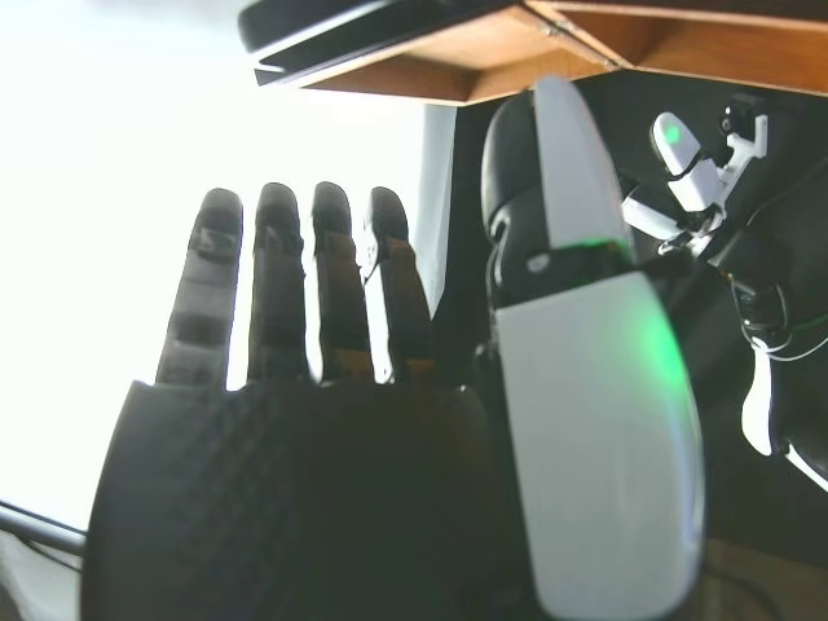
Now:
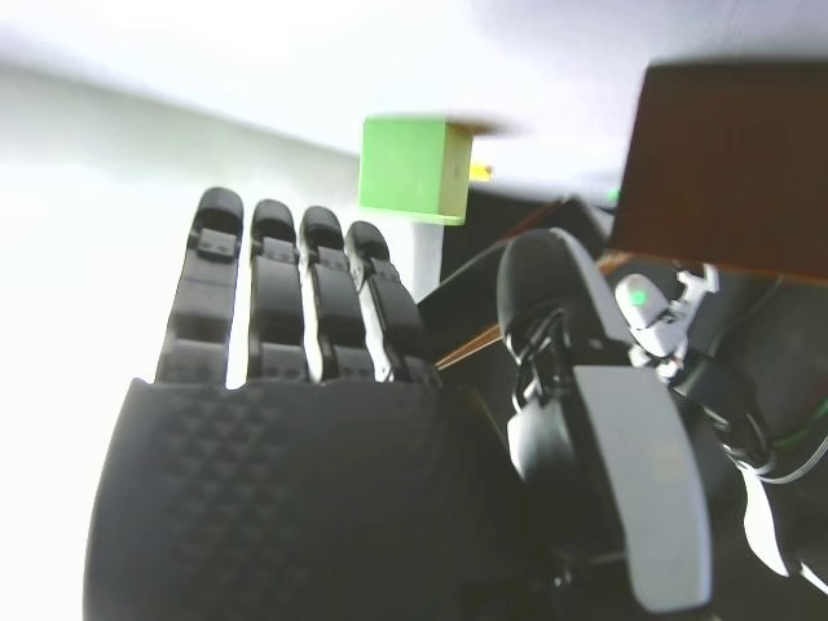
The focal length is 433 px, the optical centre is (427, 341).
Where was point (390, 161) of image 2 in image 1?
out of view
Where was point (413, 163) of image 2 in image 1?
out of view
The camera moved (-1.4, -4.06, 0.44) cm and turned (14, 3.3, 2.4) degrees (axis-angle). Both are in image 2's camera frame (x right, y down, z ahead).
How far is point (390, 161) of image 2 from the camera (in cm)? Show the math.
Same point in image 1: out of view, so can't triangulate
Depth ≈ 28.0 cm
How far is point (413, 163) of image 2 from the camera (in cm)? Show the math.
Same point in image 1: out of view, so can't triangulate
Depth ≈ 27.4 cm
